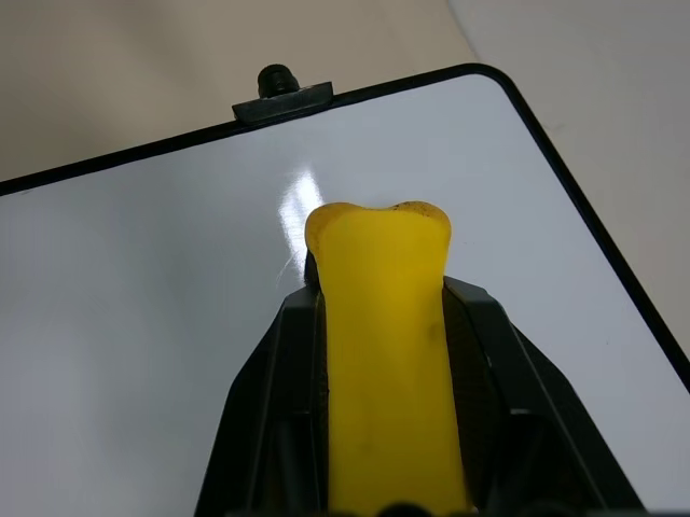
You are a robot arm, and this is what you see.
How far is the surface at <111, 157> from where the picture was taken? 124 mm.
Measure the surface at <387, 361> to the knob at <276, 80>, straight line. 93 mm.
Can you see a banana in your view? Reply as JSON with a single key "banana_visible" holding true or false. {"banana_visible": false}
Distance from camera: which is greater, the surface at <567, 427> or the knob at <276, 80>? The knob at <276, 80>.
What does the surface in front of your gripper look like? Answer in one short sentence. It is a smooth, glossy white board with a thin black border.
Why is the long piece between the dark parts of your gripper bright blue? It's yellow, not blue.
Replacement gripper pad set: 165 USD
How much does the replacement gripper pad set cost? The replacement gripper pad set costs 165 USD.
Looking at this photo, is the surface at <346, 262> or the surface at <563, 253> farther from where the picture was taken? The surface at <563, 253>.
